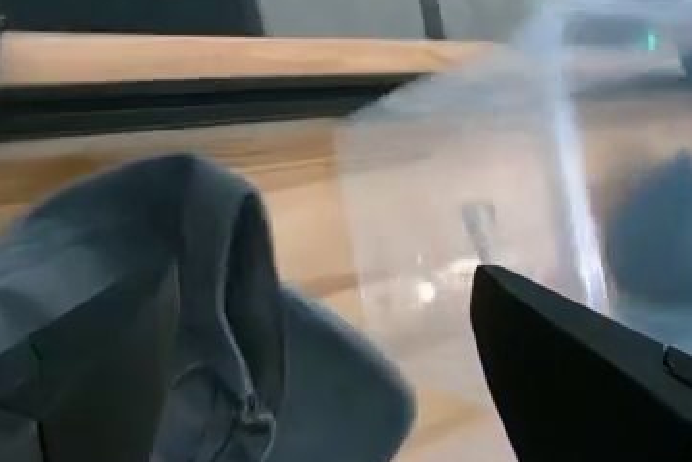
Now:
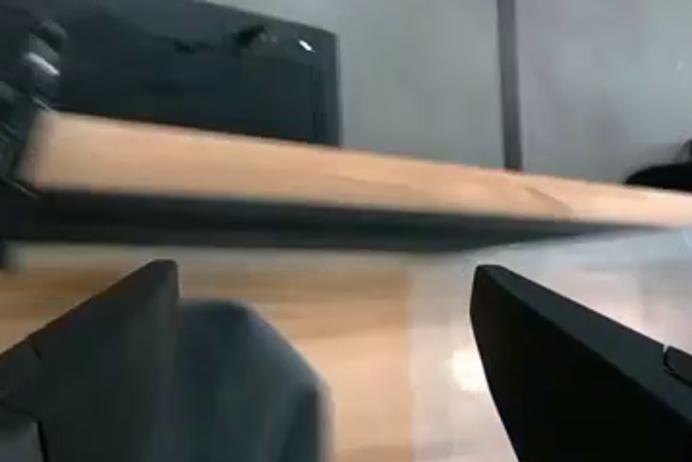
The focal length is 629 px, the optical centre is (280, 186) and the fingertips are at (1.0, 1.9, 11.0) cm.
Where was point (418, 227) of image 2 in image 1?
[334, 85]
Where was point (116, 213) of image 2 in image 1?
[73, 104]
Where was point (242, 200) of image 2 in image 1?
[180, 81]
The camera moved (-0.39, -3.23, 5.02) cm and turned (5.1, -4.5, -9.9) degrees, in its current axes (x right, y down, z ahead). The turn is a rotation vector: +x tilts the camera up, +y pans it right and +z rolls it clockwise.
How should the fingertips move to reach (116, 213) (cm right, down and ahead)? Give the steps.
Match in image 1: (73, 104)
Lens distortion: small
With the camera's turn undone = (73, 104) rotated by (-5.1, 4.5, 9.9) degrees = (140, 132)
Disparity in y = 132 - 213 = -81 px
Pixels from centre = 132 - 186 = -54 px
Depth = (focal length * move down - pixels from centre * move ahead) / disparity = (629 * (-3.23) - (-54) * 5.02) / (-81) = (-2031.67 - (-271.08)) / (-81) = -1760.59 / (-81) = 21.7 cm
Right of the camera = (x - centre x) * depth / focal length = (116 - 280) * 21.7 / 629 = -5.7 cm
Down from the camera = (y - centre y) * depth / focal length = (213 - 186) * 21.7 / 629 = 0.9 cm
From the fingertips = (right, down, depth) - fingertips = (-5.7, 0.9, 21.7) - (1.0, 1.9, 11.0) = (-6.7, -1.0, 10.7) cm
Between the fingers? no
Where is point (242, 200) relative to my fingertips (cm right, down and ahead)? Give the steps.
Match in image 1: (180, 81)
Lens distortion: small
With the camera's turn undone = (180, 81) rotated by (-5.1, 4.5, 9.9) degrees = (245, 127)
Disparity in y = 127 - 200 = -73 px
Pixels from centre = 127 - 186 = -59 px
Depth = (focal length * move down - pixels from centre * move ahead) / disparity = (629 * (-3.23) - (-59) * 5.02) / (-73) = (-2031.67 - (-296.18)) / (-73) = -1735.49 / (-73) = 23.8 cm
Right of the camera = (x - centre x) * depth / focal length = (242 - 280) * 23.8 / 629 = -1.4 cm
Down from the camera = (y - centre y) * depth / focal length = (200 - 186) * 23.8 / 629 = 0.5 cm
From the fingertips = (right, down, depth) - fingertips = (-1.4, 0.5, 23.8) - (1.0, 1.9, 11.0) = (-2.4, -1.4, 12.8) cm
Between the fingers? no
